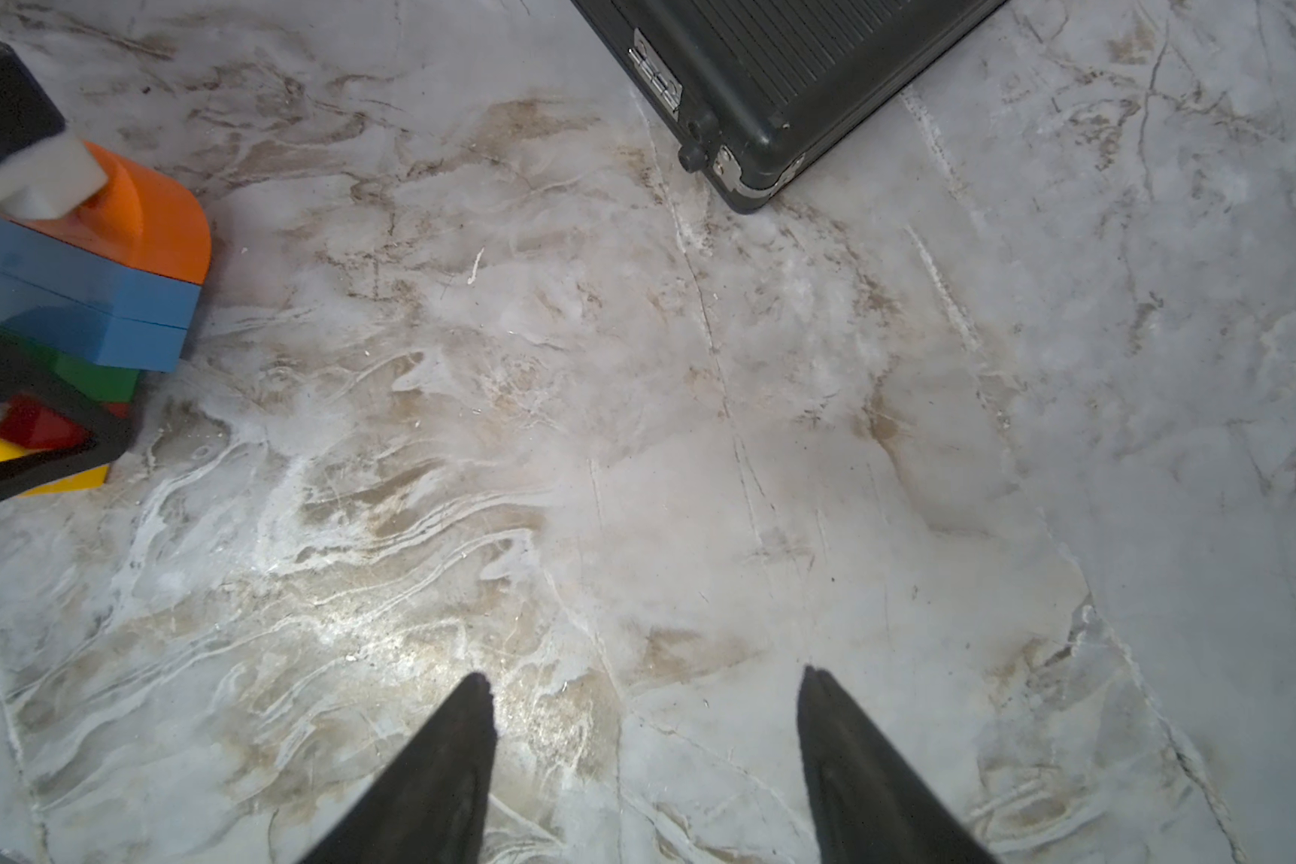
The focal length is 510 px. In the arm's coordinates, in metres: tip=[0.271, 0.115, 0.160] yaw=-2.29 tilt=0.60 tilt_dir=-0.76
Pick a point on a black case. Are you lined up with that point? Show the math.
Black case: pixel (764, 53)
Going straight down, the gripper lands at: (644, 568)
Error right in the picture ≈ 0.044 m
Error up in the picture ≈ 0.194 m
Picture right, in the arm's axes = (cos(yaw), sin(yaw)) = (cos(-2.29), sin(-2.29)) = (-0.659, -0.752)
Picture up, in the arm's axes = (-sin(yaw), cos(yaw)) = (0.752, -0.659)
Move = error right × picture right + error up × picture up = 0.044 × (-0.659, -0.752) + 0.194 × (0.752, -0.659) = (0.117, -0.161) m
New position = tip + move = (0.271, 0.115) + (0.117, -0.161) = (0.388, -0.046) m
Distance to move = √(0.117² + (-0.161)²) = 0.199 m
Lined up (within 0.02 m)? 0.199 ≥ 0.02, so no
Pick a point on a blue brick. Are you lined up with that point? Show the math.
Blue brick: pixel (122, 292)
Going straight down, the gripper lands at: (644, 568)
Error right in the picture ≈ -0.209 m
Error up in the picture ≈ 0.105 m
Picture right, in the arm's axes = (cos(yaw), sin(yaw)) = (cos(-2.29), sin(-2.29)) = (-0.659, -0.752)
Picture up, in the arm's axes = (-sin(yaw), cos(yaw)) = (0.752, -0.659)
Move = error right × picture right + error up × picture up = -0.209 × (-0.659, -0.752) + 0.105 × (0.752, -0.659) = (0.217, 0.088) m
New position = tip + move = (0.271, 0.115) + (0.217, 0.088) = (0.488, 0.203) m
Distance to move = √(0.217² + 0.088²) = 0.234 m
Lined up (within 0.02 m)? 0.234 ≥ 0.02, so no
